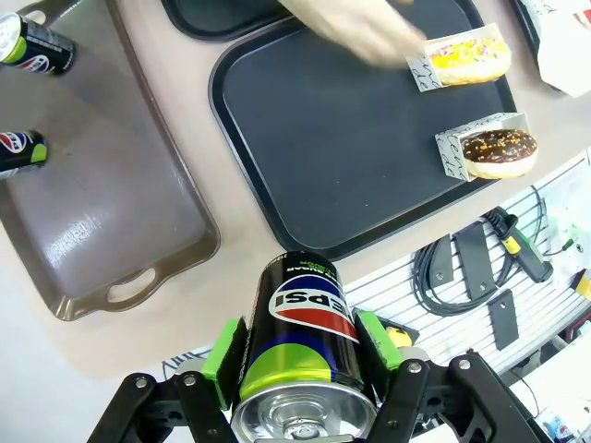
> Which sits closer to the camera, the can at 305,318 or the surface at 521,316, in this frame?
The can at 305,318.
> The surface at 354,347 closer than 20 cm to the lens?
Yep.
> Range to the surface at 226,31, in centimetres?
31.4 cm.
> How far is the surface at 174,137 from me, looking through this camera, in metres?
0.344 m.
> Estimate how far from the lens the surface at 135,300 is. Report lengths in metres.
0.367 m.
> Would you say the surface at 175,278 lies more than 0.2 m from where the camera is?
Yep.
